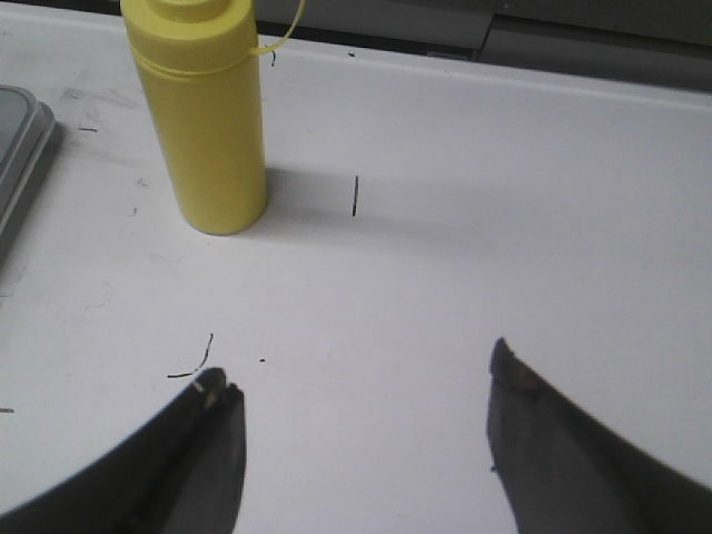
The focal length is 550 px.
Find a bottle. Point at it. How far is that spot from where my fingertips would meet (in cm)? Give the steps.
Where the fingertips would meet: pixel (366, 404), depth ≈ 11.7 cm
Bottle: pixel (194, 49), depth ≈ 25.2 cm
Forward = object depth - fingertip depth = 25.2 - 11.7 = 13.5 cm
Right of the fingertips ≈ -7.5 cm
Down from the fingertips ≈ -12.5 cm
Distance = sqrt(forward^2 + right^2 + down^2) = sqrt(13.5^2 + (-7.5)^2 + (-12.5)^2) = 19.9 cm
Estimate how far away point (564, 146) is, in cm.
46.5
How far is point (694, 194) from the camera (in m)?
0.452
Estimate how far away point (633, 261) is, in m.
0.410
